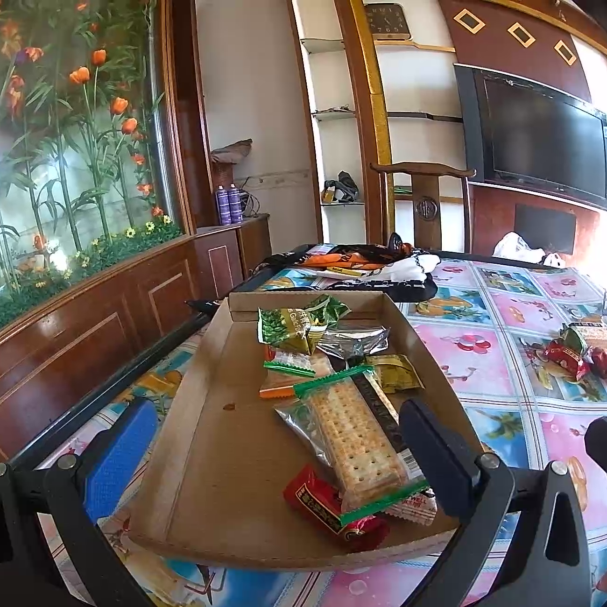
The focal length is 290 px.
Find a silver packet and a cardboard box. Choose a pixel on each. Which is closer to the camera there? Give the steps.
Silver packet: at (343, 342), depth ≈ 24.5 cm
Cardboard box: at (208, 502), depth ≈ 15.8 cm
Comparison: 15.8 < 24.5
Closer: cardboard box
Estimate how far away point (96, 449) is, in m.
0.068
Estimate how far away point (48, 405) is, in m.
0.693
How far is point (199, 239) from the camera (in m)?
1.372
